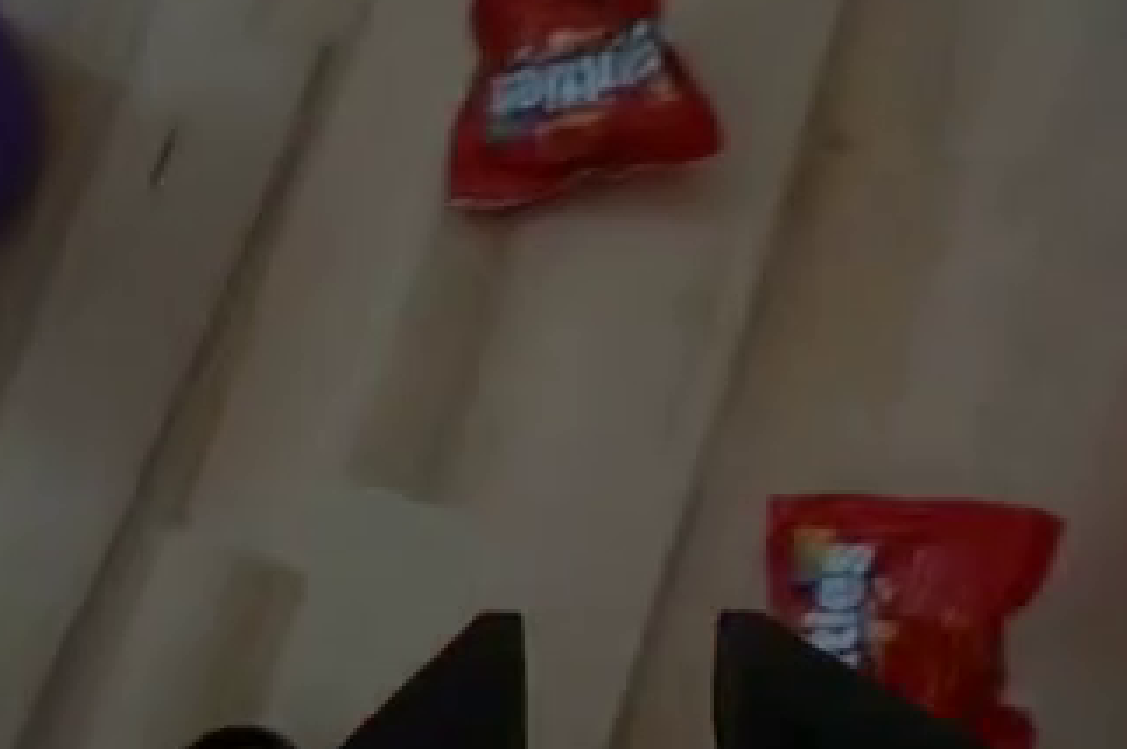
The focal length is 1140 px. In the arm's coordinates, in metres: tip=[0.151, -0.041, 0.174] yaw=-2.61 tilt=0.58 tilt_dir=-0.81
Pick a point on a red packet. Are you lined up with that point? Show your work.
Red packet: at (904, 600)
Where the gripper would land: (673, 689)
Gap right in the picture ≈ 0.055 m
Gap up in the picture ≈ 0.020 m
Picture right, in the arm's axes = (cos(yaw), sin(yaw)) = (cos(-2.61), sin(-2.61)) = (-0.862, -0.507)
Picture up, in the arm's axes = (-sin(yaw), cos(yaw)) = (0.507, -0.862)
Move = gap right × picture right + gap up × picture up = 0.055 × (-0.862, -0.507) + 0.020 × (0.507, -0.862) = (-0.037, -0.045) m
Target = tip + move = (0.151, -0.041) + (-0.037, -0.045) = (0.114, -0.086) m
Length of the move = √((-0.037)² + (-0.045)²) = 0.058 m
Lined up (within 0.02 m)? 0.058 ≥ 0.02, so no
